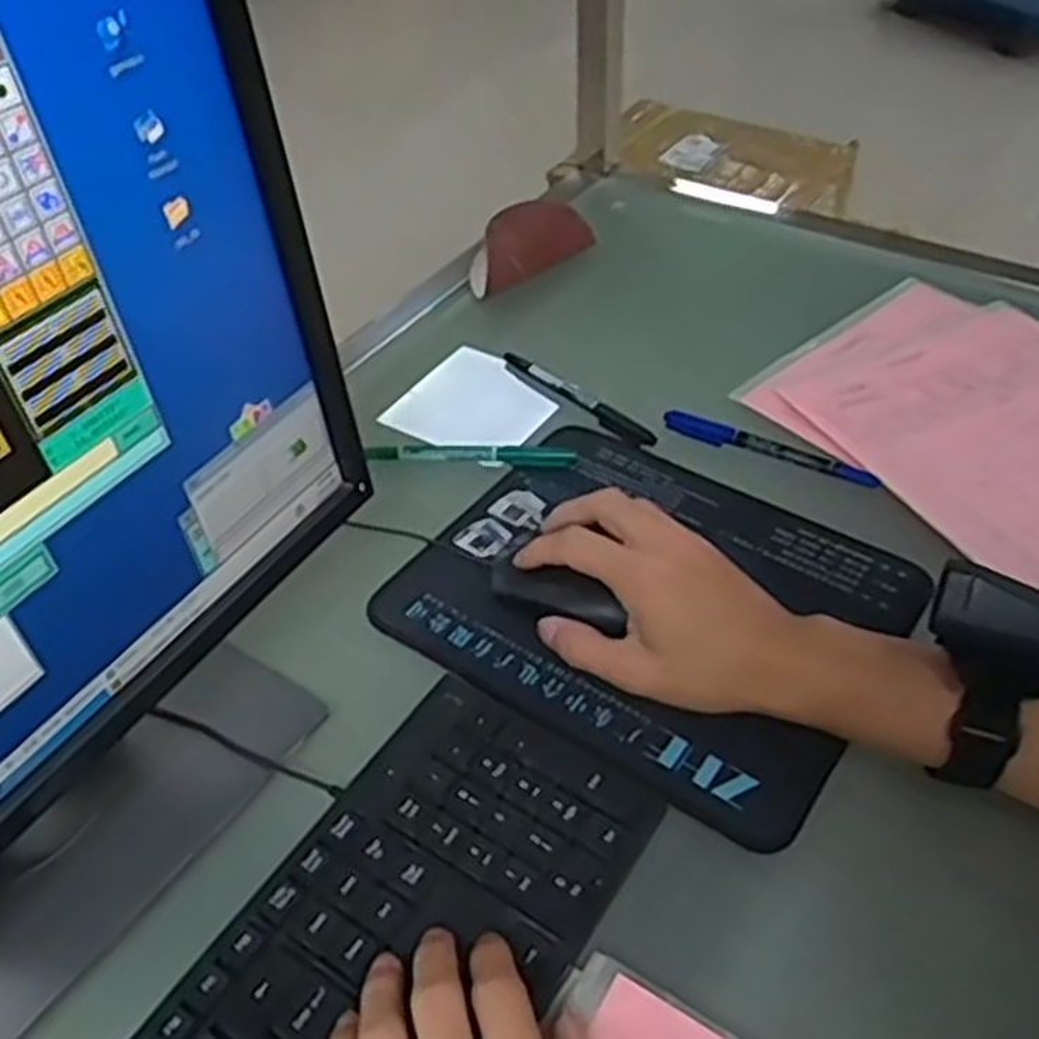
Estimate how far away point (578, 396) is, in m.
0.682
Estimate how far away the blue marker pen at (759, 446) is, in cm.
64.3
